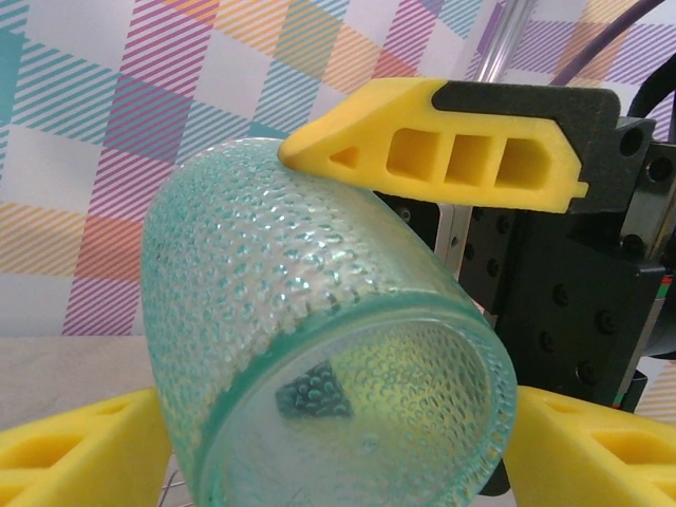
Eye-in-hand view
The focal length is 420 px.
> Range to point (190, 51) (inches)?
roughly 19.9in
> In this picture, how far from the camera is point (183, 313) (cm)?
roughly 7.1cm
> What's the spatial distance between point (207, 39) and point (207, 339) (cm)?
roughly 54.5cm
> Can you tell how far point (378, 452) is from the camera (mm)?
roughly 88mm
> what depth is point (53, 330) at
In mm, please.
roughly 542mm
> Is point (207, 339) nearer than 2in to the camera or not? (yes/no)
no
